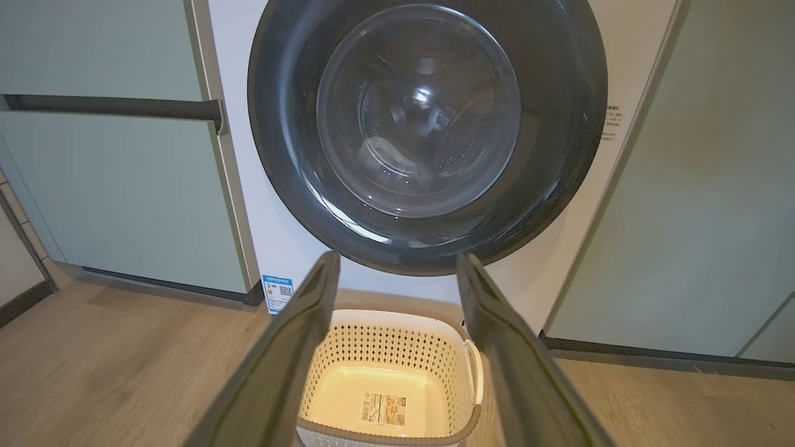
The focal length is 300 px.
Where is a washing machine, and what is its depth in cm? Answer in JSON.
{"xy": [431, 115], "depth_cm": 44.6}
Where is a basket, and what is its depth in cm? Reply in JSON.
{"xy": [393, 388], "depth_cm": 58.7}
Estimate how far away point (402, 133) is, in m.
0.470
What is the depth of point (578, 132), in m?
0.375
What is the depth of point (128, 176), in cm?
57.0
